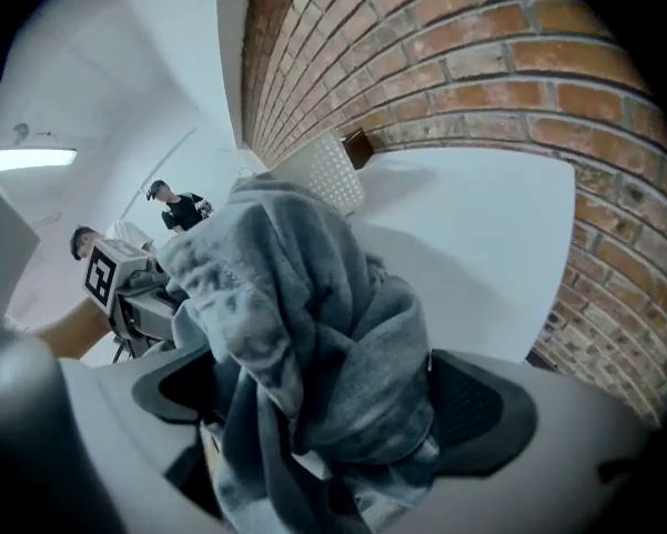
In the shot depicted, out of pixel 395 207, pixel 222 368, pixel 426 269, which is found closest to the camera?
pixel 222 368

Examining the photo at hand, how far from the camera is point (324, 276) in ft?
0.341

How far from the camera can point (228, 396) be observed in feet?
0.220

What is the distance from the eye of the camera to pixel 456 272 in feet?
0.462

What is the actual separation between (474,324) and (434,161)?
1.102 ft

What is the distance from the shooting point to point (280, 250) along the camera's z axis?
9.5 centimetres

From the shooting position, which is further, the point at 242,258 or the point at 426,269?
the point at 426,269

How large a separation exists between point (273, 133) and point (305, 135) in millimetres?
491

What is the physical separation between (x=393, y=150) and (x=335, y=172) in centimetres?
32.6

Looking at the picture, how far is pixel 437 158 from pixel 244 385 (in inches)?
17.77

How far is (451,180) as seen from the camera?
0.750 feet

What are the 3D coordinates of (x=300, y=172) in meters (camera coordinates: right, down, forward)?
(-0.049, -0.145, 0.235)

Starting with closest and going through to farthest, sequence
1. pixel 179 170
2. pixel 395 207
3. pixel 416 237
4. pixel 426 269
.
pixel 426 269 → pixel 416 237 → pixel 395 207 → pixel 179 170

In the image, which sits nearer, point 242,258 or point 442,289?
point 242,258

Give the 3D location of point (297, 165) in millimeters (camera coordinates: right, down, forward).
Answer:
(-51, -151, 225)

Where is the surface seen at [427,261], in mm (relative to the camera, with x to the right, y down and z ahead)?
(100, -6, 167)

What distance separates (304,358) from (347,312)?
0.126 feet

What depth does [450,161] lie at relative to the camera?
10.33 inches

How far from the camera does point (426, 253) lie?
174mm

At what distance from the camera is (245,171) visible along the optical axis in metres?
1.612

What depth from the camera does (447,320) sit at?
12.0cm

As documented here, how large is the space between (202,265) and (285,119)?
1050 mm

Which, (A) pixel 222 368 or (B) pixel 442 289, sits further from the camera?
(B) pixel 442 289
